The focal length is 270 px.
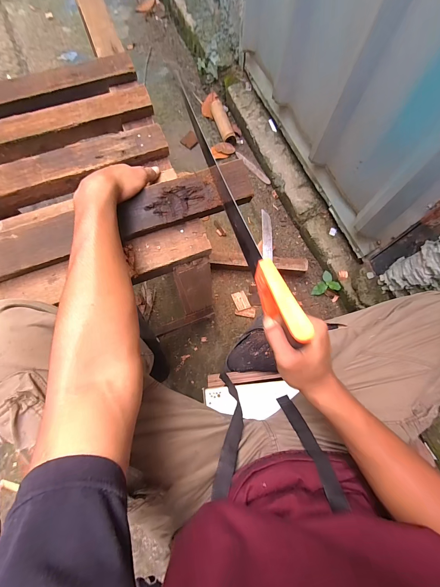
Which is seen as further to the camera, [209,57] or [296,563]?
[209,57]

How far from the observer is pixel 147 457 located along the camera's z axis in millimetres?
320

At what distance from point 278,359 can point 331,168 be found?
0.66 meters

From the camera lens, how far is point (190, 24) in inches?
43.28

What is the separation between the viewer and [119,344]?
0.26 metres

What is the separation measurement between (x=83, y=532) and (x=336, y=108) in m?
0.84

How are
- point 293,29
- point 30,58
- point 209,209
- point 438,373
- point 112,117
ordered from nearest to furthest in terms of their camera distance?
1. point 209,209
2. point 438,373
3. point 112,117
4. point 293,29
5. point 30,58

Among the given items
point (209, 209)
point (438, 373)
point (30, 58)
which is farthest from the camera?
point (30, 58)

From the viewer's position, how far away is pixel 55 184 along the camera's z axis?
17.75 inches

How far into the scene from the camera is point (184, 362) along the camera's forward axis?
78.0 centimetres

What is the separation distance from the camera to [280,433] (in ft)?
1.36

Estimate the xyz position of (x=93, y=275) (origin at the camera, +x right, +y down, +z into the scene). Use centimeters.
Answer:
(-12.9, -1.9, 27.1)

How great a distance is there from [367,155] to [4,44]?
5.314 feet

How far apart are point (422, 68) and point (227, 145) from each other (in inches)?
25.75

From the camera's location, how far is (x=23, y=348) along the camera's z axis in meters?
0.26

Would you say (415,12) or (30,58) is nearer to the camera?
(415,12)

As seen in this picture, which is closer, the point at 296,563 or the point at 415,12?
the point at 296,563

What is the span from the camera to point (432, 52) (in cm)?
44.0

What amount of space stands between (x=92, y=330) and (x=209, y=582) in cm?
22.4

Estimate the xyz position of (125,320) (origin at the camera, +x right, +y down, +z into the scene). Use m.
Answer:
(-0.097, 0.027, 0.272)

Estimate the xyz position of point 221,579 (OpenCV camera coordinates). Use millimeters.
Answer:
(1, 229, 213)

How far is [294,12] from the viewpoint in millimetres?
665

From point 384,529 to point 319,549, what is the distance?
7.2 cm
